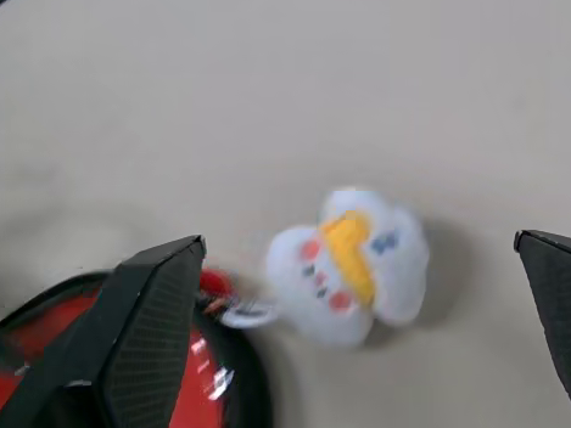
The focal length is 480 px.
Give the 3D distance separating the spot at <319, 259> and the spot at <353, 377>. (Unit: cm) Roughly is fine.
5
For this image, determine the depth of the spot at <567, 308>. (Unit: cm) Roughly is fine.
8
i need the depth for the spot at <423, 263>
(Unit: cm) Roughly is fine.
18
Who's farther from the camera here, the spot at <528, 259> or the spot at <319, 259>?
spot at <319, 259>
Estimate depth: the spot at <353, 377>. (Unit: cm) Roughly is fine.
18
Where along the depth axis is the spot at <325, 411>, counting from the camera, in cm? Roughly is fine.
18
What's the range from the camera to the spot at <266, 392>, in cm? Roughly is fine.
18
